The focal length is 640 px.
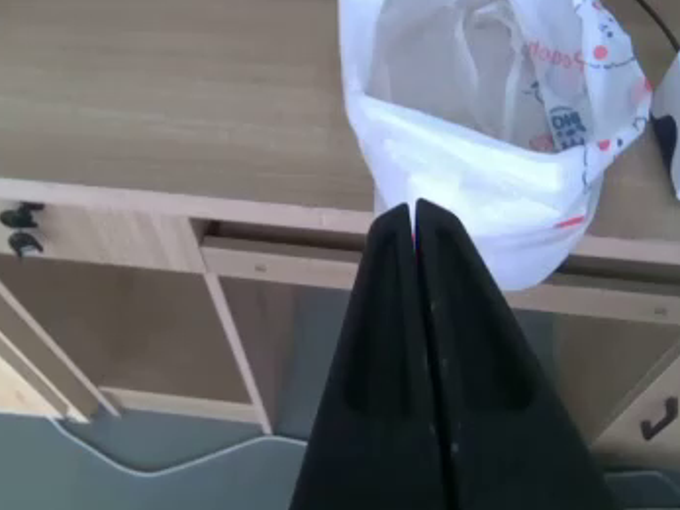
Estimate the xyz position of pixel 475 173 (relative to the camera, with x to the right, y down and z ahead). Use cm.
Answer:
(9.2, -5.6, 44.3)

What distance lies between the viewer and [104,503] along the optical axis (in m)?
1.088

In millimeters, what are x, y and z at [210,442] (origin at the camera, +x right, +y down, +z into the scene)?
(-230, 331, 1148)

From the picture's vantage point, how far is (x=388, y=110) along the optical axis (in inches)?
18.03

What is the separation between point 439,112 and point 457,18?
0.130m

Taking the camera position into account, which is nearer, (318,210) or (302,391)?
(318,210)

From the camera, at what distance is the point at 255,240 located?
2.096ft

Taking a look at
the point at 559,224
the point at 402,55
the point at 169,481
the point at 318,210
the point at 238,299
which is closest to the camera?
the point at 559,224

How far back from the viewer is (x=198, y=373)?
3.576 feet

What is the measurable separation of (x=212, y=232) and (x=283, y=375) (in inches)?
22.95

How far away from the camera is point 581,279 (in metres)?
0.605

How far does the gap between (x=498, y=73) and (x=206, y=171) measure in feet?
0.926

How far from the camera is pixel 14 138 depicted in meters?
0.569

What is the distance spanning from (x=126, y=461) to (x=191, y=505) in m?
0.143

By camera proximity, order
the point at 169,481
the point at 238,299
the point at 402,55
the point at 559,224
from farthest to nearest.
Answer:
the point at 169,481, the point at 238,299, the point at 402,55, the point at 559,224

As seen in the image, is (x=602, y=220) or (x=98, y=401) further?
(x=98, y=401)

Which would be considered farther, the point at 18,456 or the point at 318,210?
the point at 18,456

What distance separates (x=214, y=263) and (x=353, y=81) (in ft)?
0.841

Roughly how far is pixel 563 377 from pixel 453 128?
0.827m

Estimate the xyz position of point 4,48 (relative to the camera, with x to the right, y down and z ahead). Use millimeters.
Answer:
(-330, -203, 633)

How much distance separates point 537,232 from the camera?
0.466 m

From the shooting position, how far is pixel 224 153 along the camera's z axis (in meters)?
0.557

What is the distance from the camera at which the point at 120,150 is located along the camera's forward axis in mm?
560
